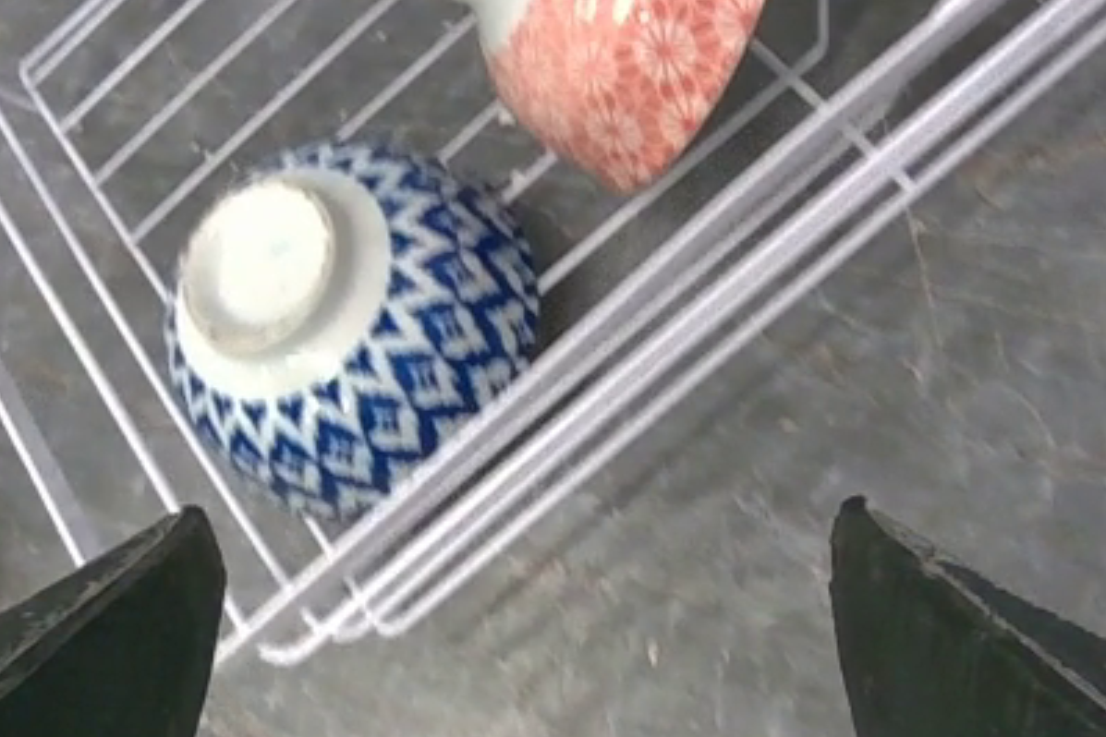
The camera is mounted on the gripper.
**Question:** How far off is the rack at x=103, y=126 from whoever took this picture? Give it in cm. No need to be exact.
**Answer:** 46cm.

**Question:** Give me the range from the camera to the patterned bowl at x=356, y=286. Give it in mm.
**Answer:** 313mm.

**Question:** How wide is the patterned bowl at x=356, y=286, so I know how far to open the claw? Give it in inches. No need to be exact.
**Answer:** 4in.

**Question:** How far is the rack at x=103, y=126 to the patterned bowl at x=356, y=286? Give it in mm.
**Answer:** 205mm.

